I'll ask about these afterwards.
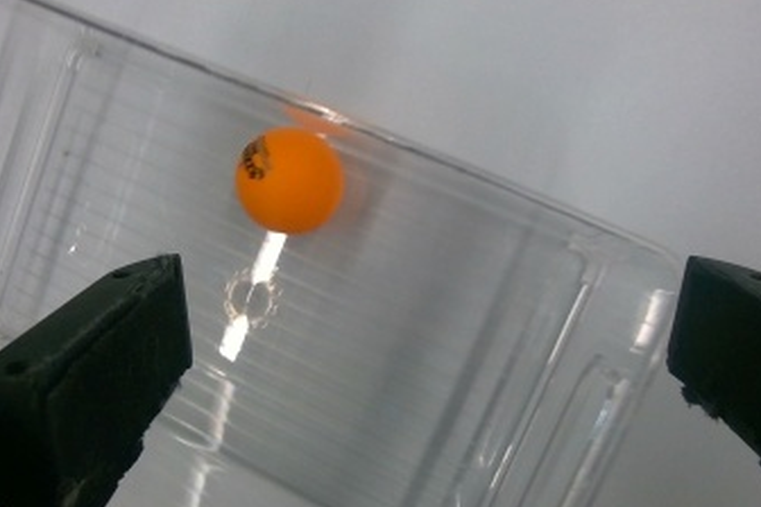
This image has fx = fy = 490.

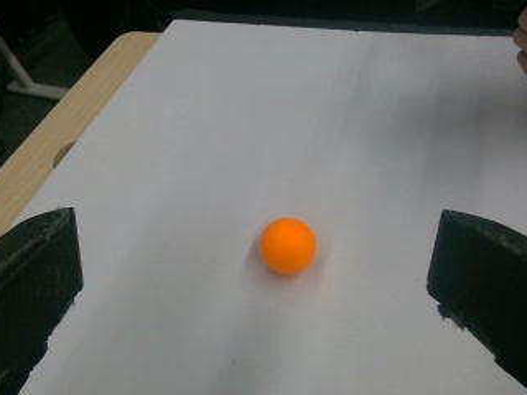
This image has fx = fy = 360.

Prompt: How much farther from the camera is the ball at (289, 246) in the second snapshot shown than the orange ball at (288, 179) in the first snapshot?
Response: 2.8 in

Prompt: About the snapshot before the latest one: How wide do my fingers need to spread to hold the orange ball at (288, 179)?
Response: Around 1.5 in

